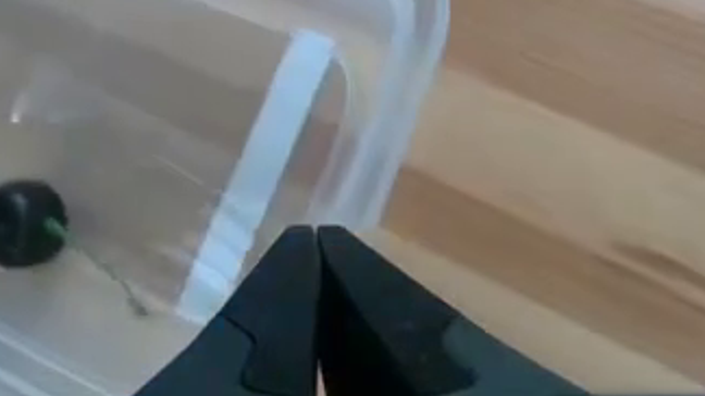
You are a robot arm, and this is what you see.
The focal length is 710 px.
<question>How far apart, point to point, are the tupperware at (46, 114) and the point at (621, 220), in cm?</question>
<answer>approx. 15.7cm</answer>
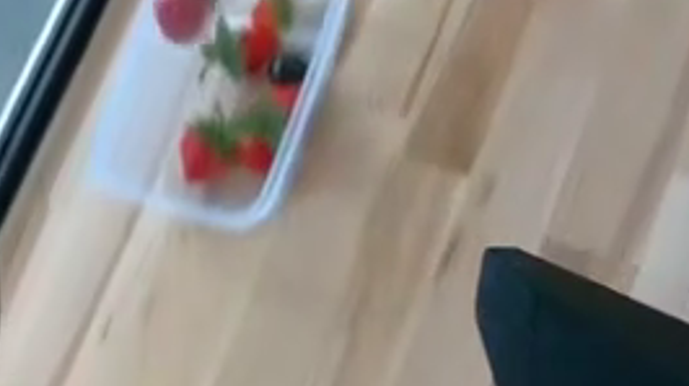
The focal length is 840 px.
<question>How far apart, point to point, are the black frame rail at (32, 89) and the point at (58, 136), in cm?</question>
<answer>approx. 3.8cm</answer>
